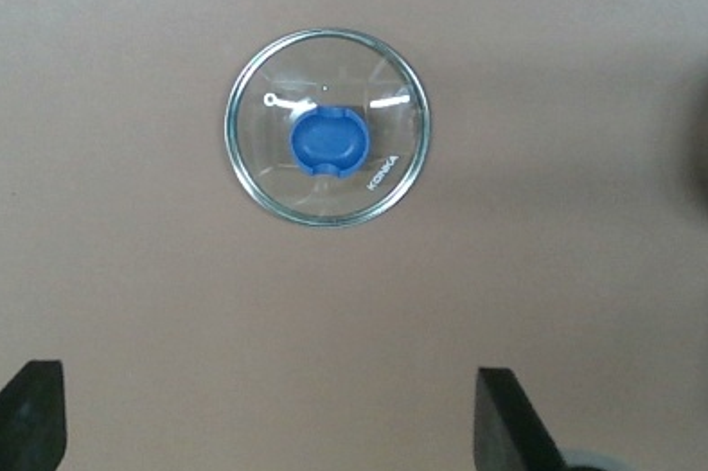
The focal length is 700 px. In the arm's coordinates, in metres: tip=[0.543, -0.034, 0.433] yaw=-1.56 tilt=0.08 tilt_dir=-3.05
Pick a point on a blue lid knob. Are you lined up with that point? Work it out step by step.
Blue lid knob: at (331, 135)
Spot straight below the gripper: (298, 145)
Offset right in the picture: about 0.025 m
Offset up in the picture: about 0.008 m
Picture right, in the arm's axes = (cos(yaw), sin(yaw)) = (cos(-1.56), sin(-1.56)) = (0.011, -1.000)
Picture up, in the arm's axes = (-sin(yaw), cos(yaw)) = (1.000, 0.011)
Move = offset right * picture right + offset up * picture up = 0.025 * (0.011, -1.000) + 0.008 * (1.000, 0.011) = (0.008, -0.025) m
Target = tip + move = (0.543, -0.034) + (0.008, -0.025) = (0.551, -0.059) m
Length of the move = sqrt(0.008^2 + (-0.025)^2) = 0.026 m
Lined up (within 0.02 m)? 0.026 >= 0.02, so no
